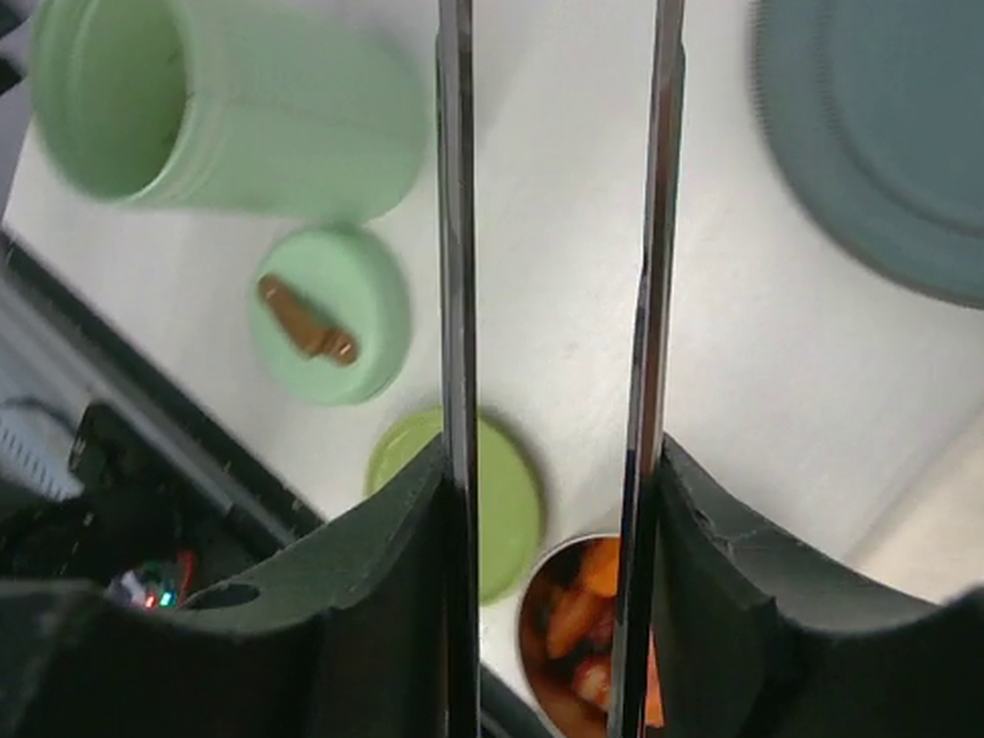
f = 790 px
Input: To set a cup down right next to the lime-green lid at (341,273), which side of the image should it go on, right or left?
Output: left
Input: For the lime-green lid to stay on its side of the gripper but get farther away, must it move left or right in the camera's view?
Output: left
